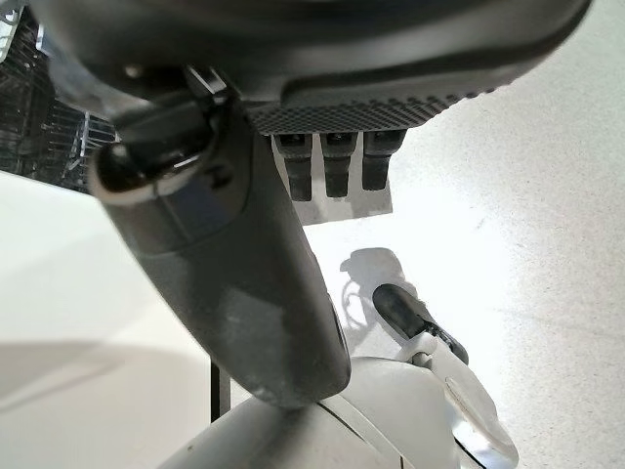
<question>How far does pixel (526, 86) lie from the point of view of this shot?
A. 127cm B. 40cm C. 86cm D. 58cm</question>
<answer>D. 58cm</answer>
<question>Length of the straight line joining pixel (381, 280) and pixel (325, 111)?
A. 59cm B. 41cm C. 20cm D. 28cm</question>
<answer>A. 59cm</answer>
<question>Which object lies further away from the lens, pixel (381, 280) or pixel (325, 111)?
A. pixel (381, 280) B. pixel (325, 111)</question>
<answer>A. pixel (381, 280)</answer>
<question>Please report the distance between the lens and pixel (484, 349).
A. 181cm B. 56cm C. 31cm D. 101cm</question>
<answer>B. 56cm</answer>
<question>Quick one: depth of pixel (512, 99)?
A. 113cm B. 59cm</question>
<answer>B. 59cm</answer>
